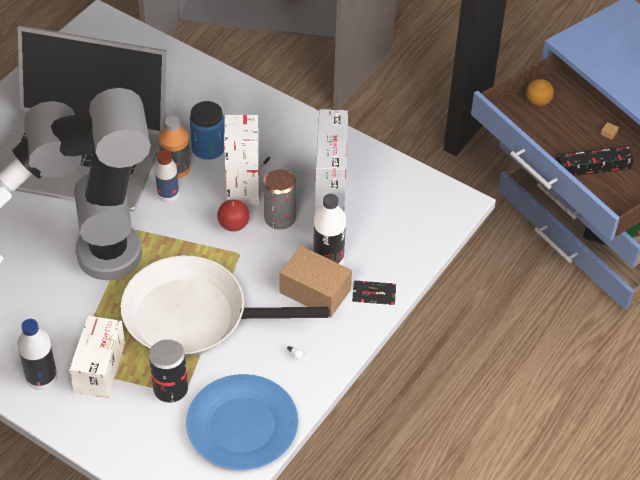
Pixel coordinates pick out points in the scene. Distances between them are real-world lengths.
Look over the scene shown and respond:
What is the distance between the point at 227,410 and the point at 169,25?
1.824m

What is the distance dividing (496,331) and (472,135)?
0.667 m

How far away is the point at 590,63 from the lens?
357.1cm

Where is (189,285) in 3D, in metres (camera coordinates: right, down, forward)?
(-0.262, 0.091, 2.906)

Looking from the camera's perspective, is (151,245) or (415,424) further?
(415,424)

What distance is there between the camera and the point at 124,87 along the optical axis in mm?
3111

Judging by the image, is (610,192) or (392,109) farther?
(392,109)

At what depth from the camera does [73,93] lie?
3.145 meters

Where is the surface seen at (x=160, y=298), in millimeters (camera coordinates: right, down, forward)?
(-318, 116, 2885)

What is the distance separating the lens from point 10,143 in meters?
3.131

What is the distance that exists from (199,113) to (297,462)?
89.4 centimetres

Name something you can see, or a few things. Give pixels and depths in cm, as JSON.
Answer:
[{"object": "bottle", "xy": [166, 177], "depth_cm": 298.7}]

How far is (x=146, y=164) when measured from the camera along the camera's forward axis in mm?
3100

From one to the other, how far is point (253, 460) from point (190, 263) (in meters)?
0.461

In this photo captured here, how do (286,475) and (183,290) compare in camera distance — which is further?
(286,475)

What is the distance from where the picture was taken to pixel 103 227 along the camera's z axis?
2.801m

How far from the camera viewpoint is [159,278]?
290.2cm

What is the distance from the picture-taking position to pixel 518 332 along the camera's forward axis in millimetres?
3666
